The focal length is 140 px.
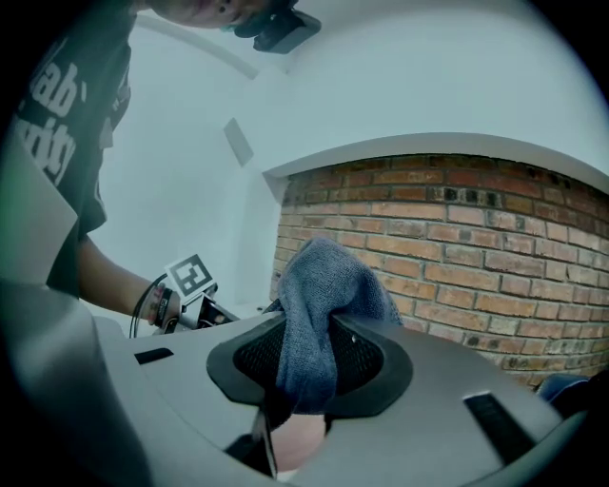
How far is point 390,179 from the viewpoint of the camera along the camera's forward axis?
1.408ft

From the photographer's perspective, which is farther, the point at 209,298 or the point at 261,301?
the point at 261,301

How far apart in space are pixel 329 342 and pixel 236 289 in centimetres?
70.9

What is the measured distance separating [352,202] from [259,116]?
1.786 ft

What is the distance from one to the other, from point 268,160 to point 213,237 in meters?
0.45

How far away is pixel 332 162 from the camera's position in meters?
0.50

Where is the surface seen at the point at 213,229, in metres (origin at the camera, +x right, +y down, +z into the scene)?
(-0.446, -0.061, 0.610)

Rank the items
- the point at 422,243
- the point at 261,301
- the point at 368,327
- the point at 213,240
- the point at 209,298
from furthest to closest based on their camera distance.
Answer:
the point at 261,301 → the point at 213,240 → the point at 422,243 → the point at 209,298 → the point at 368,327

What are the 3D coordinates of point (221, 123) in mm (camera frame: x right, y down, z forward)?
(-460, -639, 565)

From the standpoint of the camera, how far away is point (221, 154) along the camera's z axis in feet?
1.96

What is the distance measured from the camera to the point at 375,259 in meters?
0.45

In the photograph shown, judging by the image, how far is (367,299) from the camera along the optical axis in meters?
0.10

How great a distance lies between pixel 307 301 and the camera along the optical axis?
98mm

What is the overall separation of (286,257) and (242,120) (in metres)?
0.71

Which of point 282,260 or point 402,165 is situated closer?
point 402,165

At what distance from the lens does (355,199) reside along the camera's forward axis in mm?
510

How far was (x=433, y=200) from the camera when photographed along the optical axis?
1.121 ft

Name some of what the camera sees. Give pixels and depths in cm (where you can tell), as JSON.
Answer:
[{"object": "blue cloth", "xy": [324, 286], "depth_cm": 9.9}, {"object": "brick wall", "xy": [456, 238]}]
